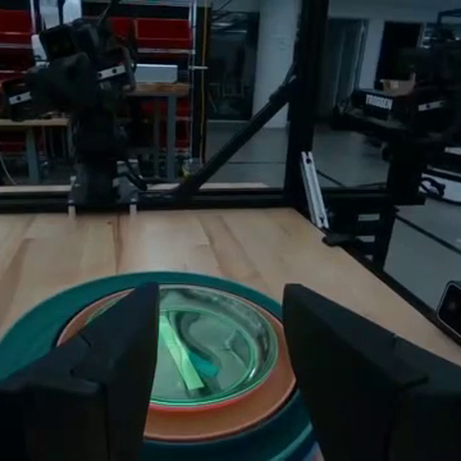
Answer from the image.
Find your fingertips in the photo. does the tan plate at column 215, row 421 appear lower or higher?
lower
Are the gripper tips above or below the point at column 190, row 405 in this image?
above
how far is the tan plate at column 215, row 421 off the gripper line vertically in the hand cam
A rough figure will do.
down 15 cm
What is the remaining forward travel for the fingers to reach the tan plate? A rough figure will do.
11 cm
